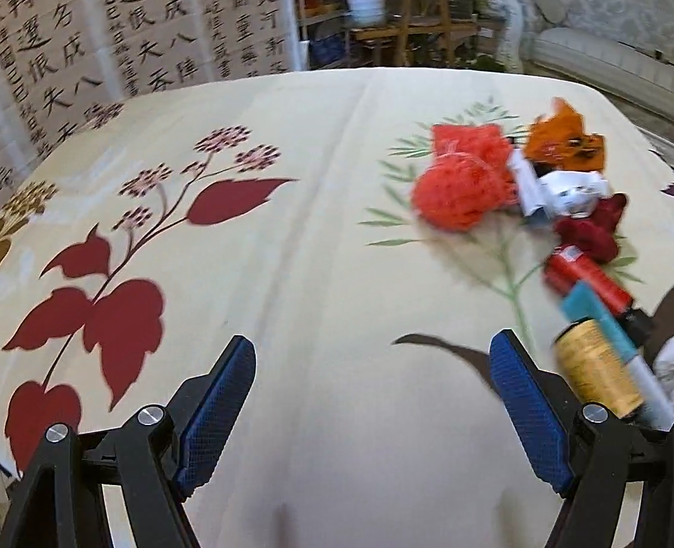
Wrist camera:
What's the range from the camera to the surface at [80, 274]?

22.6 centimeters

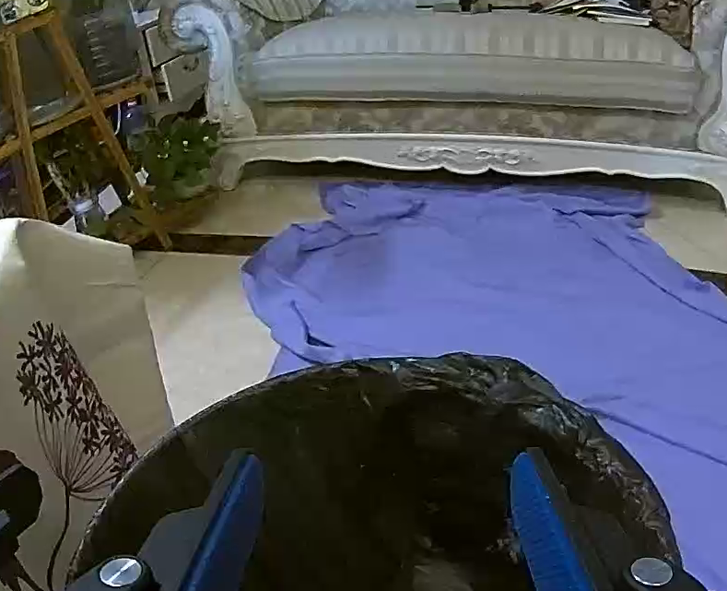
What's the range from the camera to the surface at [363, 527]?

33.4 centimeters

